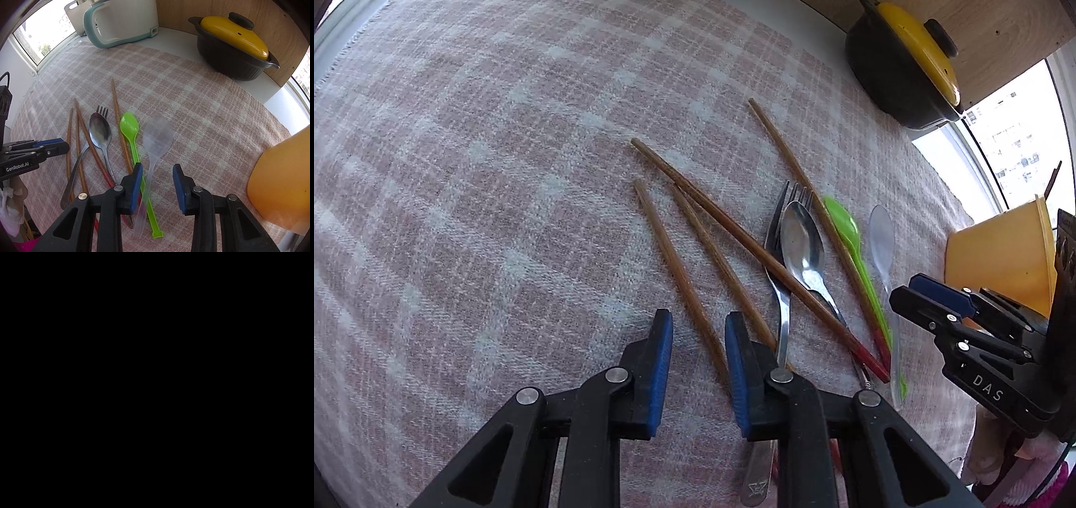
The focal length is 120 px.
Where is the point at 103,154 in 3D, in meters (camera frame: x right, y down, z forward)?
(-0.073, 0.027, 0.151)

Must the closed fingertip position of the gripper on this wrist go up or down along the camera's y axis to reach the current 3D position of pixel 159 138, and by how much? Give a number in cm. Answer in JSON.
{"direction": "up", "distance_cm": 3.2}

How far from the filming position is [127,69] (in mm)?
198

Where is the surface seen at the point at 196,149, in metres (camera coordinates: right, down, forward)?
(0.050, 0.018, 0.143)

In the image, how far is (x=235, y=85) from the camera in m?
0.168

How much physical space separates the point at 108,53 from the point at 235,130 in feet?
1.024

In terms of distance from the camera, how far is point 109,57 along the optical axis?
219 millimetres

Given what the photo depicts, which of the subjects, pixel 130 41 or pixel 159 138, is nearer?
pixel 159 138

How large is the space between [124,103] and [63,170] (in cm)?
15.3

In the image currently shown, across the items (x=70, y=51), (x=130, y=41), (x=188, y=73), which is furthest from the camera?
(x=70, y=51)

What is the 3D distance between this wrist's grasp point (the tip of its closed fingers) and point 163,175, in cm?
1.6

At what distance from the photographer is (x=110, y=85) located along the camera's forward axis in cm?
18.8

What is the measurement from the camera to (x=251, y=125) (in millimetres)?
143

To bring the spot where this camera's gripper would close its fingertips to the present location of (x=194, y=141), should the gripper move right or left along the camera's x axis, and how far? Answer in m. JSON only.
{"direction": "right", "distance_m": 0.047}

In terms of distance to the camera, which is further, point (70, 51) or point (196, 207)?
point (70, 51)

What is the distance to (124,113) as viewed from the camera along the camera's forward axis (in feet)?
0.543

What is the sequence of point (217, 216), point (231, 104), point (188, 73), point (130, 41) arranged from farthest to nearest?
1. point (130, 41)
2. point (188, 73)
3. point (231, 104)
4. point (217, 216)

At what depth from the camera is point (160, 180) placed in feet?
0.446

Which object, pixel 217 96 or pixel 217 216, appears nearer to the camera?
pixel 217 216

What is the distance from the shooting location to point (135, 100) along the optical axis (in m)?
0.173

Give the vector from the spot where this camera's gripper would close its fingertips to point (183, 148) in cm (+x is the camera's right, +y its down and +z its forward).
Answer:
(3.3, -2.0, 1.6)

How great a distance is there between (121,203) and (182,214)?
0.311 ft

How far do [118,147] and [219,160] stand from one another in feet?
0.434

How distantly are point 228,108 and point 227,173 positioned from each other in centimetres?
9.7

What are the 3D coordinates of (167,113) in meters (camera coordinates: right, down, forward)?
(0.016, -0.029, 0.161)

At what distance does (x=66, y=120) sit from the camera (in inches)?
6.96

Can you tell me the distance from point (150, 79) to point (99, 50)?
212mm
